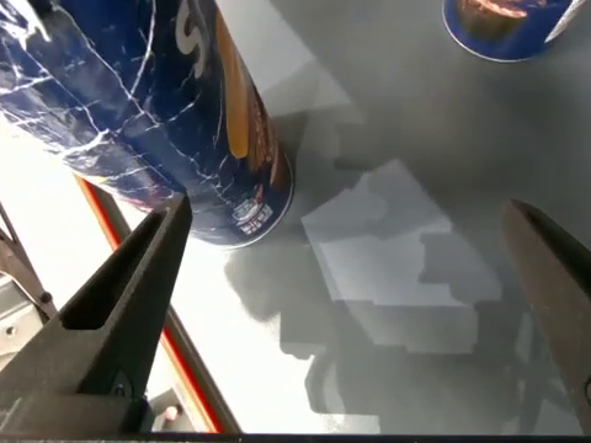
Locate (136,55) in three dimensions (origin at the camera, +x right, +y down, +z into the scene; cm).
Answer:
(-3.3, -3.5, 8.6)

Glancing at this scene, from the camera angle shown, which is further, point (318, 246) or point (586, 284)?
point (318, 246)

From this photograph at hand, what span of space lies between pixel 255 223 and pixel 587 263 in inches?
5.40

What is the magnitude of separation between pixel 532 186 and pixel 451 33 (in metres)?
0.105

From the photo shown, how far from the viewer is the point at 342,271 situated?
20.5cm

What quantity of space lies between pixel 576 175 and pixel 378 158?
106 millimetres

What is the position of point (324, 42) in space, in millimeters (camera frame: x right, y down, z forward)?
(18, -110, 246)

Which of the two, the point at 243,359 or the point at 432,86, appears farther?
the point at 432,86

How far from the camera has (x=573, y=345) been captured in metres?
0.085

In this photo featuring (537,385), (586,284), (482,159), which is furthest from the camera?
(482,159)

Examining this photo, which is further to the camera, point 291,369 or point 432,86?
point 432,86

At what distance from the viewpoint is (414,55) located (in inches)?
9.34

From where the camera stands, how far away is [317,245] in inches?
8.30

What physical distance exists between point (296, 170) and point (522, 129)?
0.421 feet

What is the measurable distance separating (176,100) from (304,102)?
0.469ft

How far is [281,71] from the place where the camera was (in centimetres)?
24.3

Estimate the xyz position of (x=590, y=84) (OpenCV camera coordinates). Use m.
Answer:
(0.169, -0.079, 0.219)

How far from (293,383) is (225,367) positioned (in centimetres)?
3.4

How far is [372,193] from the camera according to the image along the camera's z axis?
21.5cm

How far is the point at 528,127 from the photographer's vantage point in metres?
0.216

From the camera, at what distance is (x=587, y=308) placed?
0.080 m

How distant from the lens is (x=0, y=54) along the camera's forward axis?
76 mm

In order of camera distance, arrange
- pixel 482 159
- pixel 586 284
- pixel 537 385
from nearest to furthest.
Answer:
1. pixel 586 284
2. pixel 537 385
3. pixel 482 159
